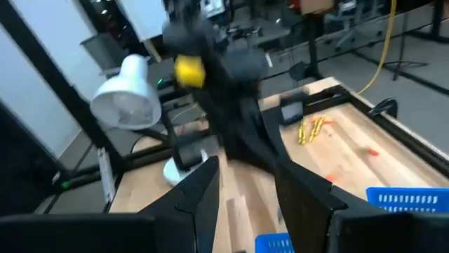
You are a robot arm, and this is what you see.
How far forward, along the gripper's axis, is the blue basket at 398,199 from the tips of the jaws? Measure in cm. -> 19.9 centimeters
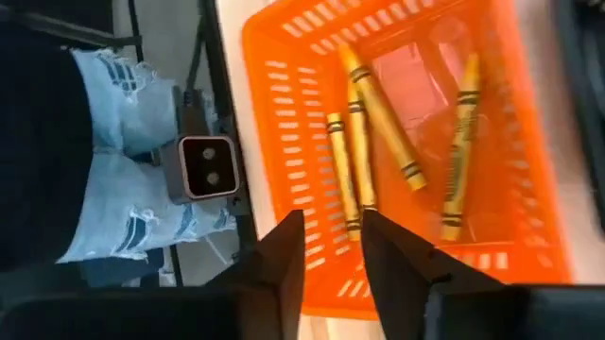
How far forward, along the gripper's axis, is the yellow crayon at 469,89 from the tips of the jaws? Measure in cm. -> 5.8 centimeters
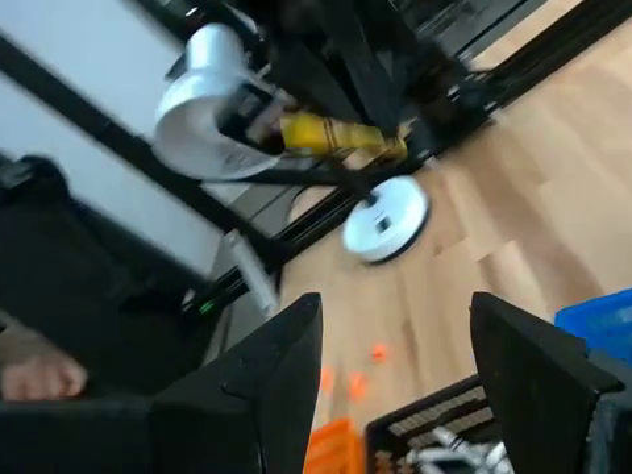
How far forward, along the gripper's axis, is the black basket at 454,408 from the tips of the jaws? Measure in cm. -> 16.2 centimeters
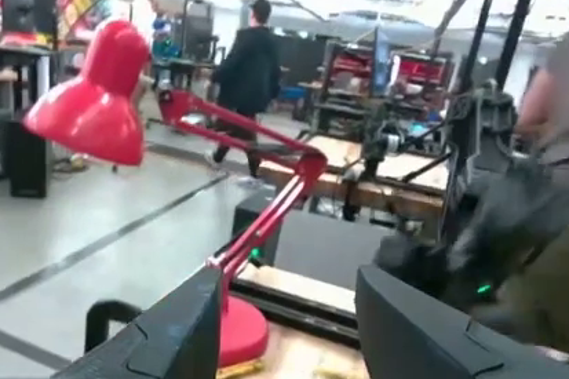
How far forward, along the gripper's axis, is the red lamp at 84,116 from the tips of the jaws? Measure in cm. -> 34.0 centimeters
